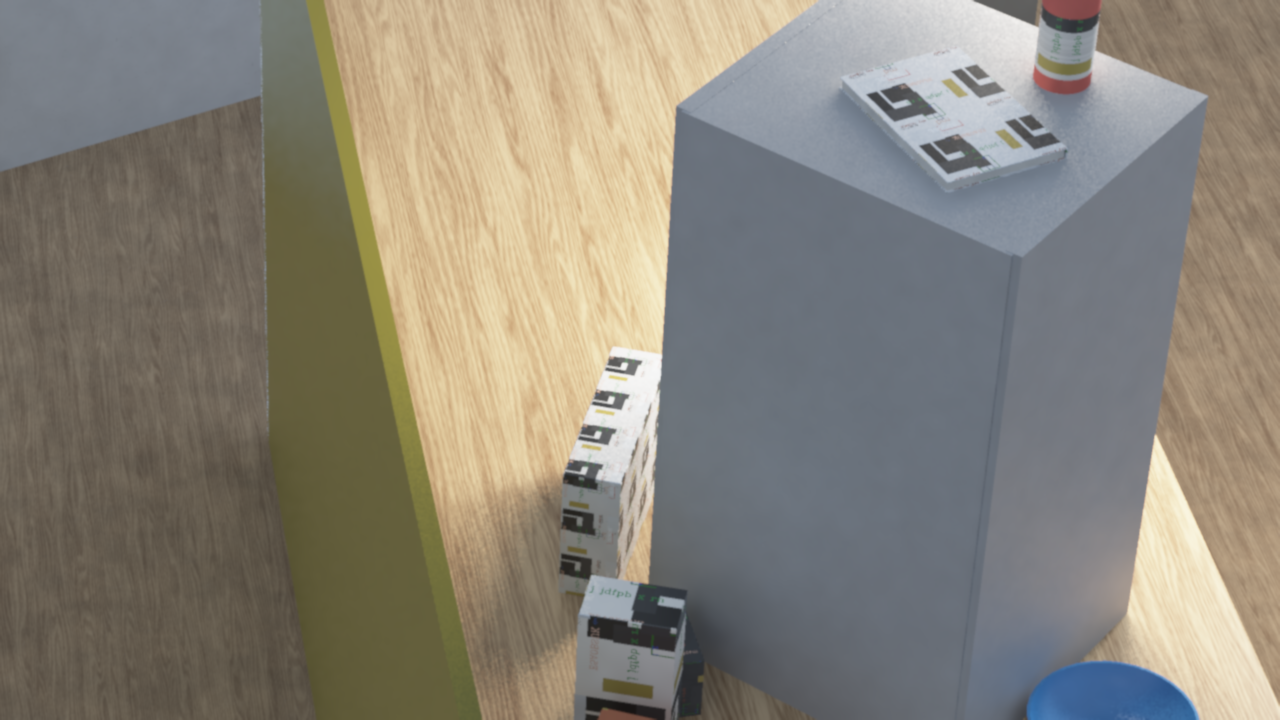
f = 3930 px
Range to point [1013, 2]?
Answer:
About 5.09 meters.
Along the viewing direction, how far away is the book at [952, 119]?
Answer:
About 3.48 meters.
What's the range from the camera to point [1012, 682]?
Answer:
About 3.73 meters.
